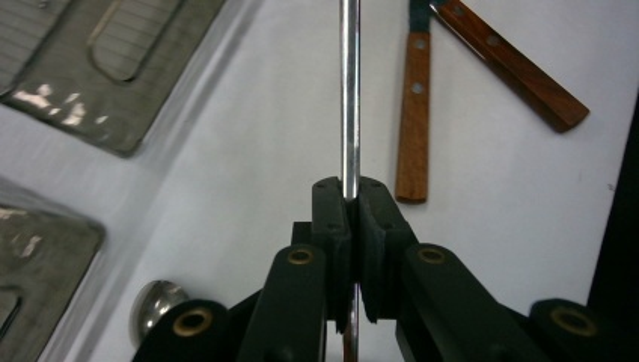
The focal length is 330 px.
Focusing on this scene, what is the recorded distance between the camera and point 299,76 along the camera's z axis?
0.651 feet

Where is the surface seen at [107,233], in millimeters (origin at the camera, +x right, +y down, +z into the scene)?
(-122, 30, 187)

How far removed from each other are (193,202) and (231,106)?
6.2 cm

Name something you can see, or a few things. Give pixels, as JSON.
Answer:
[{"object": "metal rod", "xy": [348, 91]}]

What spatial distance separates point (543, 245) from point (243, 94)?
0.597 feet

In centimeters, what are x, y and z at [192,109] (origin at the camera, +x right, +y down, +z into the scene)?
(-7.9, -4.5, 20.2)

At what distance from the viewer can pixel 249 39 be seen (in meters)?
0.210

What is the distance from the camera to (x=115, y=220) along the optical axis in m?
0.189

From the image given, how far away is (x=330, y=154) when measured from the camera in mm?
183

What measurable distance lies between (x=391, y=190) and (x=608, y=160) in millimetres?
109

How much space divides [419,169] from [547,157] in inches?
2.68

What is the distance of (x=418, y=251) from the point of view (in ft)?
0.236

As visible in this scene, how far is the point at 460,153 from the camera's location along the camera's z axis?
6.86 inches

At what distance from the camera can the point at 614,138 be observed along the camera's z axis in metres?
0.166

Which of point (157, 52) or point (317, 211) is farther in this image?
point (157, 52)

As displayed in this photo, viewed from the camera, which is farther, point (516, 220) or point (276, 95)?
point (276, 95)

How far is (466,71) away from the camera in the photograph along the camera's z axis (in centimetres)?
18.6

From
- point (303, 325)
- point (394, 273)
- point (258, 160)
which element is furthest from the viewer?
point (258, 160)
